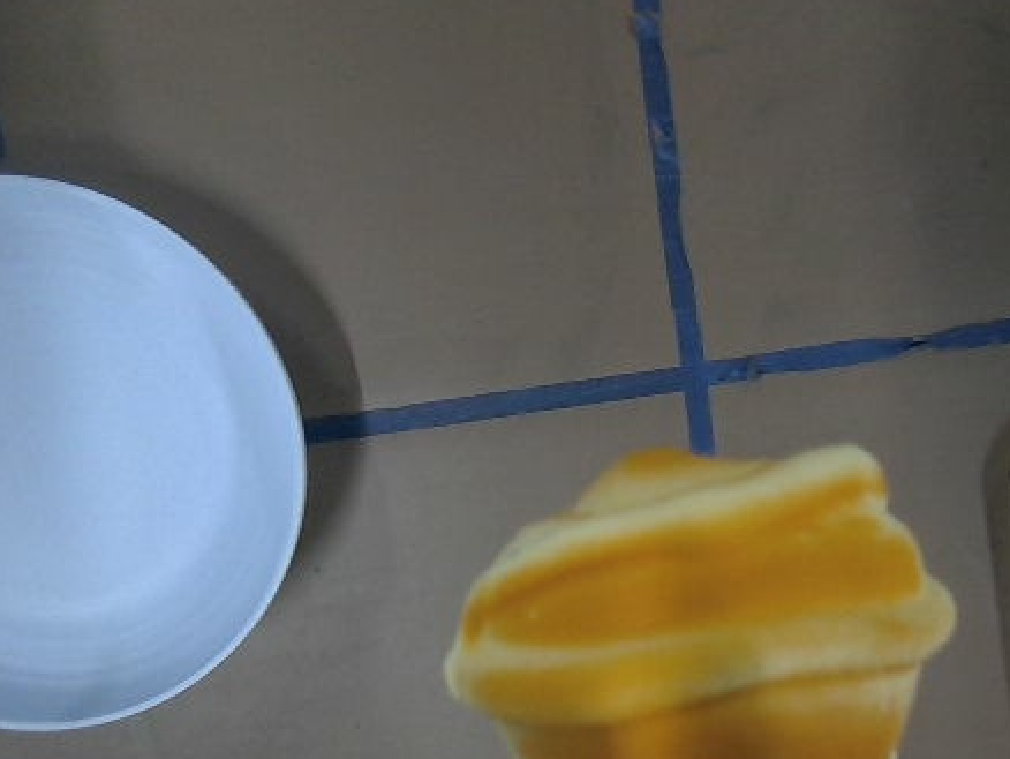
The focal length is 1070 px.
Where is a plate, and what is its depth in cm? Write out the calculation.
Pixel: (93, 439)
Edge pixels: (93, 192), (93, 723)
Apparent size = 723 - 192 = 531 px
Actual size ~ 20.1 cm
Depth = focal length * actual size / apparent size = 1070 * 20.1 / 531 = 40.5 cm
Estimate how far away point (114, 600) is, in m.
0.427
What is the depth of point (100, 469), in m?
0.416
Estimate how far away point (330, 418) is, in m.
0.422
